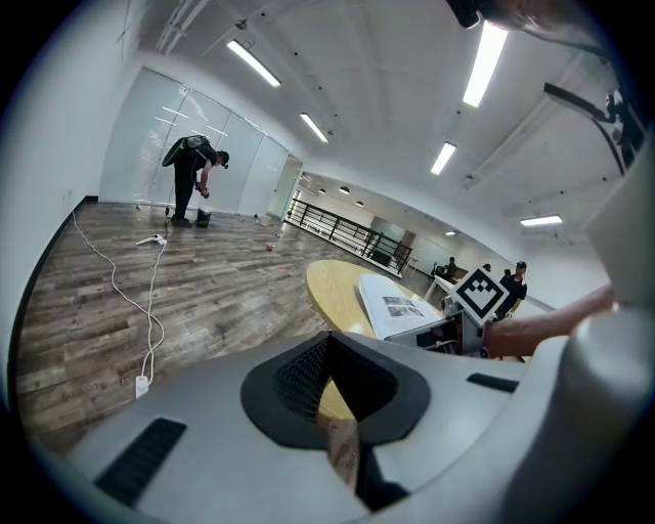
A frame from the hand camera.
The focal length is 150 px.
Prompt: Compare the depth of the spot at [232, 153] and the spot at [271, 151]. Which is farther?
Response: the spot at [271, 151]

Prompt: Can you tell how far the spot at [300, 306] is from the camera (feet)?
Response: 4.7 feet

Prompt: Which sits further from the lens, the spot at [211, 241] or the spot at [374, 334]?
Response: the spot at [211, 241]

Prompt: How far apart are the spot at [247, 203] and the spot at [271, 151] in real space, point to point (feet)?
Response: 5.3 feet

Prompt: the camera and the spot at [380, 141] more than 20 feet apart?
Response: no

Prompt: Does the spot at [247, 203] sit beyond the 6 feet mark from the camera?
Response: yes

